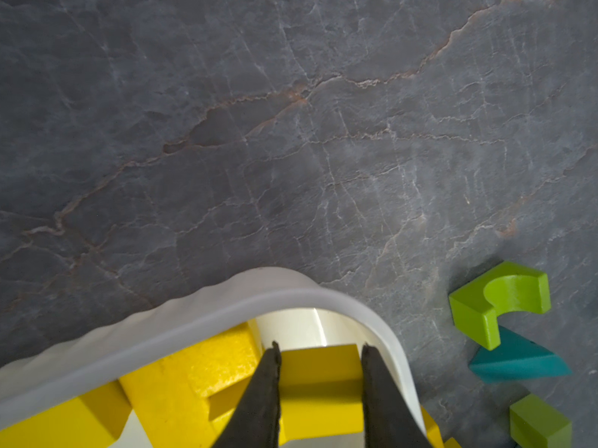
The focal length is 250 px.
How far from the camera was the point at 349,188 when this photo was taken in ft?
0.484

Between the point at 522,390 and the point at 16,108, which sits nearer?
the point at 16,108

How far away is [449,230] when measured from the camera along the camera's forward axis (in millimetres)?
169

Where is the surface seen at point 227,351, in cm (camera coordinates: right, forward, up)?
(-3.0, 11.1, -5.1)

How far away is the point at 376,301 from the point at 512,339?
0.114m

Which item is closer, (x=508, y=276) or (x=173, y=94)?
(x=173, y=94)

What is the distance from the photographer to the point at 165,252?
13.0 cm

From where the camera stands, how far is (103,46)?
0.112 meters

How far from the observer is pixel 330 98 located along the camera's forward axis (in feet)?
0.451

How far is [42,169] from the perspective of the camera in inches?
4.49

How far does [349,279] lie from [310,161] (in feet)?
0.236

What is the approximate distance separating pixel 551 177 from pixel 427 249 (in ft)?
0.412

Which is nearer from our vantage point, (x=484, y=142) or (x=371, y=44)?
(x=371, y=44)

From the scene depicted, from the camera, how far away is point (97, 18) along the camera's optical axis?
11.0 centimetres

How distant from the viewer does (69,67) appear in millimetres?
111

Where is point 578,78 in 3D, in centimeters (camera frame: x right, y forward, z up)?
(21.7, 17.9, 10.6)

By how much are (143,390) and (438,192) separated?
0.190 m
